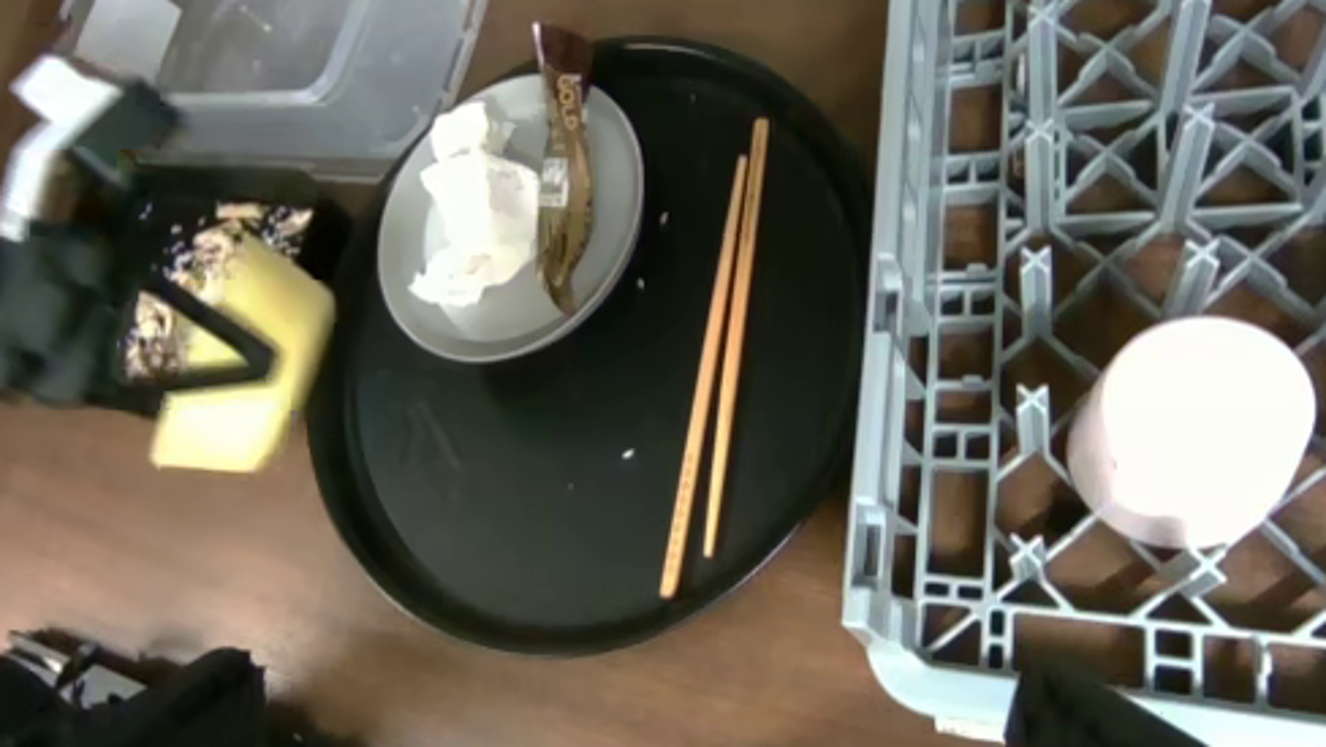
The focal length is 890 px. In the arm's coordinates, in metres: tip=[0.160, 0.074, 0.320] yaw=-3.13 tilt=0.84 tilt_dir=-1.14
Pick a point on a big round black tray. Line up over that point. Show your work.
Big round black tray: at (531, 514)
Going straight down, the gripper lands at: (937, 675)
Gap right in the image ≈ -0.210 m
Gap up in the image ≈ 0.082 m
Image right, in the arm's axes = (cos(yaw), sin(yaw)) = (cos(-3.13), sin(-3.13)) = (-1.000, -0.012)
Image up, in the arm's axes = (-sin(yaw), cos(yaw)) = (0.012, -1.000)
Move = gap right × image right + gap up × image up = -0.210 × (-1.000, -0.012) + 0.082 × (0.012, -1.000) = (0.211, -0.079) m
Target = tip + move = (0.160, 0.074) + (0.211, -0.079) = (0.371, -0.005) m
Length of the move = √(0.211² + (-0.079)²) = 0.225 m
Lined up to begin with (within 0.02 m)? 0.225 ≥ 0.02, so no
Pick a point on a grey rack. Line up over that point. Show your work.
Grey rack: at (1180, 77)
Going straight down, the gripper lands at: (937, 675)
Gap right in the image ≈ 0.123 m
Gap up in the image ≈ 0.238 m
Image right, in the arm's axes = (cos(yaw), sin(yaw)) = (cos(-3.13), sin(-3.13)) = (-1.000, -0.012)
Image up, in the arm's axes = (-sin(yaw), cos(yaw)) = (0.012, -1.000)
Move = gap right × image right + gap up × image up = 0.123 × (-1.000, -0.012) + 0.238 × (0.012, -1.000) = (-0.120, -0.239) m
Target = tip + move = (0.160, 0.074) + (-0.120, -0.239) = (0.040, -0.165) m
Length of the move = √((-0.120)² + (-0.239)²) = 0.267 m
Lined up to begin with (within 0.02 m)? 0.267 ≥ 0.02, so no
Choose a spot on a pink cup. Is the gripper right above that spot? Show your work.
Pink cup: at (1191, 427)
Going straight down, the gripper lands at: (937, 675)
Gap right in the image ≈ 0.092 m
Gap up in the image ≈ 0.075 m
Image right, in the arm's axes = (cos(yaw), sin(yaw)) = (cos(-3.13), sin(-3.13)) = (-1.000, -0.012)
Image up, in the arm's axes = (-sin(yaw), cos(yaw)) = (0.012, -1.000)
Move = gap right × image right + gap up × image up = 0.092 × (-1.000, -0.012) + 0.075 × (0.012, -1.000) = (-0.091, -0.076) m
Target = tip + move = (0.160, 0.074) + (-0.091, -0.076) = (0.069, -0.002) m
Length of the move = √((-0.091)² + (-0.076)²) = 0.119 m
Lined up (within 0.02 m)? 0.119 ≥ 0.02, so no
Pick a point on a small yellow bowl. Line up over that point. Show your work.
Small yellow bowl: at (226, 433)
Going straight down, the gripper lands at: (937, 675)
Gap right in the image ≈ -0.308 m
Gap up in the image ≈ 0.108 m
Image right, in the arm's axes = (cos(yaw), sin(yaw)) = (cos(-3.13), sin(-3.13)) = (-1.000, -0.012)
Image up, in the arm's axes = (-sin(yaw), cos(yaw)) = (0.012, -1.000)
Move = gap right × image right + gap up × image up = -0.308 × (-1.000, -0.012) + 0.108 × (0.012, -1.000) = (0.309, -0.104) m
Target = tip + move = (0.160, 0.074) + (0.309, -0.104) = (0.469, -0.030) m
Length of the move = √(0.309² + (-0.104)²) = 0.326 m
Lined up to begin with (within 0.02 m)? 0.326 ≥ 0.02, so no
